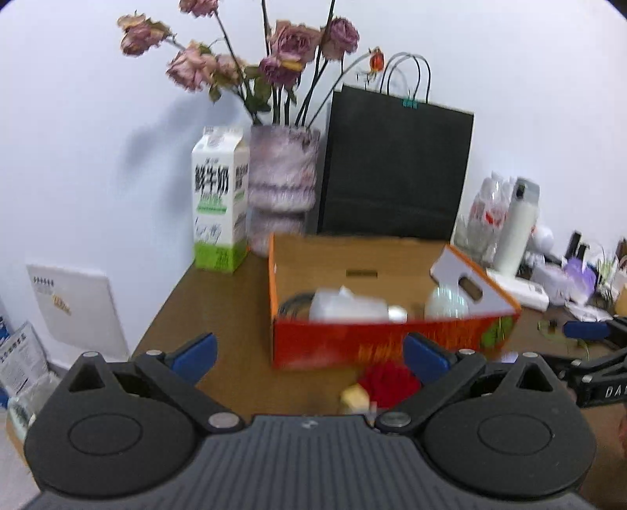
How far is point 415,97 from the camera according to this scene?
517 mm

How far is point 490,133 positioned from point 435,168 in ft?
0.797

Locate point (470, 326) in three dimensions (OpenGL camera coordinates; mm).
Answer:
(187, -74, -303)

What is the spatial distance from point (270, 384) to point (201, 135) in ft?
1.687

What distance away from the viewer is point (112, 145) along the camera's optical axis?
0.543 m

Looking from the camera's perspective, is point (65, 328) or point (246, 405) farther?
point (65, 328)

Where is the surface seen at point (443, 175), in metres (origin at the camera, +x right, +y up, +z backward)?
(0.241, 0.158, -0.477)

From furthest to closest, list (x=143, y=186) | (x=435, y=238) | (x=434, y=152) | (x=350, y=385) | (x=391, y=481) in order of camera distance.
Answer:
(x=143, y=186)
(x=435, y=238)
(x=434, y=152)
(x=350, y=385)
(x=391, y=481)

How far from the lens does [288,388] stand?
0.276 metres

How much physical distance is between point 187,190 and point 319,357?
49.2cm

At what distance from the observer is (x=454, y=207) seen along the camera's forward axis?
1.623 ft

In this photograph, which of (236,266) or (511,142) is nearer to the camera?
(236,266)

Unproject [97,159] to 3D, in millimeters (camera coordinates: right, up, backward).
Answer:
(-530, 258, -552)

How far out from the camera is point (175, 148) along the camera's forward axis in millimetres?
558

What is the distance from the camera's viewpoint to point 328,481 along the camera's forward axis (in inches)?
1.63

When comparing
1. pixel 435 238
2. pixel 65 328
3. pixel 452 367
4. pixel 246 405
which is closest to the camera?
pixel 452 367

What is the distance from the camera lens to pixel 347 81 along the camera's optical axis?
0.503m

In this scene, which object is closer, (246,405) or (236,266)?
(246,405)

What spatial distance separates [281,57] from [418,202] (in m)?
0.339

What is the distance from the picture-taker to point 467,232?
555 millimetres

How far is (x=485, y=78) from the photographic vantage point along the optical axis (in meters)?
0.480

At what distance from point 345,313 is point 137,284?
64.8 centimetres

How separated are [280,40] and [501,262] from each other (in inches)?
22.72
